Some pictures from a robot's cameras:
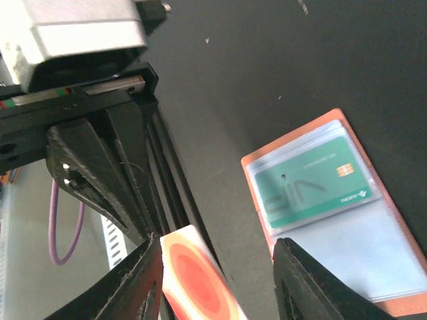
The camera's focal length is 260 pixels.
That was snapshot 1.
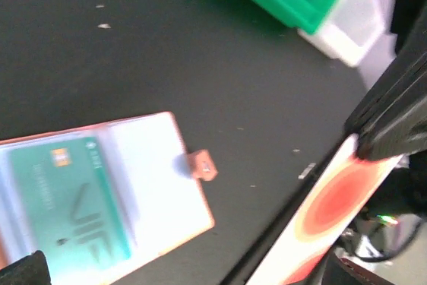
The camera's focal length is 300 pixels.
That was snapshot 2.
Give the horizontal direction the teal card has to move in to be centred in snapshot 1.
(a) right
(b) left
b
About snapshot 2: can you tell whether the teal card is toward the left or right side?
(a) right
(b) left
b
